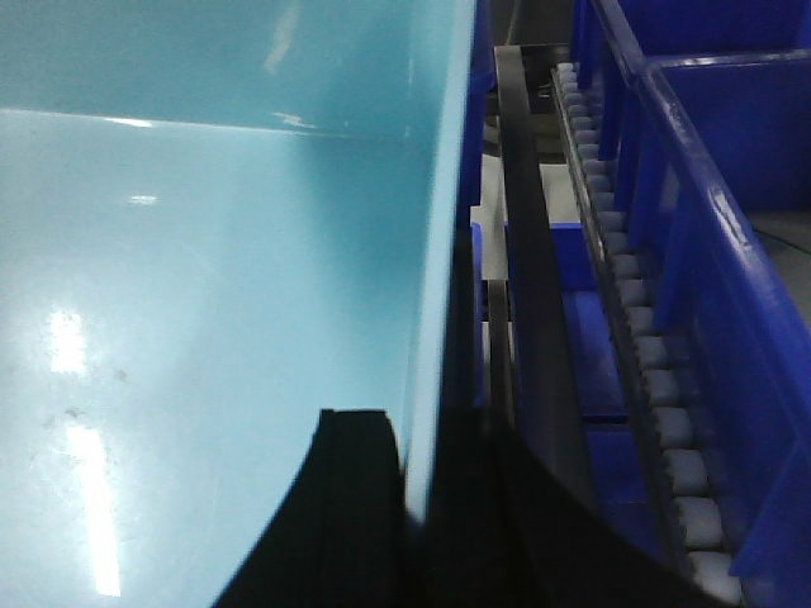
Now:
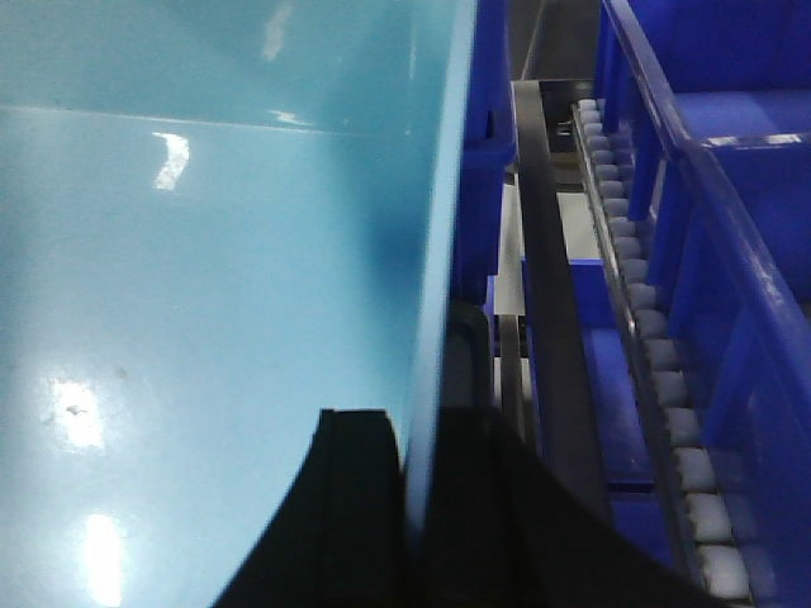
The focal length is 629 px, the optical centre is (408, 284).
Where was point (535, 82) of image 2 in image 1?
[517, 47]
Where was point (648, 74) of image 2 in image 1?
[611, 17]
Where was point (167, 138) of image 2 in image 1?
hidden
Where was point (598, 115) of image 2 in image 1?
[574, 76]
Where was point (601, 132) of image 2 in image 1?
[576, 90]
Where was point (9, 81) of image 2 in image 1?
out of view
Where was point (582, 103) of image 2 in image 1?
[560, 66]
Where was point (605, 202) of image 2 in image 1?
[578, 148]
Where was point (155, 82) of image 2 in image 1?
out of view
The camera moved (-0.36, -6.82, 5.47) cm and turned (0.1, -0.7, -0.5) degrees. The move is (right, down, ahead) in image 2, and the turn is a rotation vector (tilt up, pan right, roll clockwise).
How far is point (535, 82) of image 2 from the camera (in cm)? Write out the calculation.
Same point in image 1: (517, 47)
Lens distortion: small
With the camera's turn undone = (517, 47) rotated by (-0.1, 0.7, 0.5) degrees = (527, 49)
Parallax in y = 49 - 82 = -33 px
Pixels from centre = 49 - 284 = -235 px
Depth = (focal length * move down - pixels from centre * move ahead) / parallax = (629 * (-6.82) - (-235) * 5.47) / (-33) = (-4289.78 - (-1285.45)) / (-33) = -3004.33 / (-33) = 91.0 cm
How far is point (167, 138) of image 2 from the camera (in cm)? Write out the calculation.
Same point in image 1: hidden, so can't triangulate
Estimated depth ~ 23.3 cm
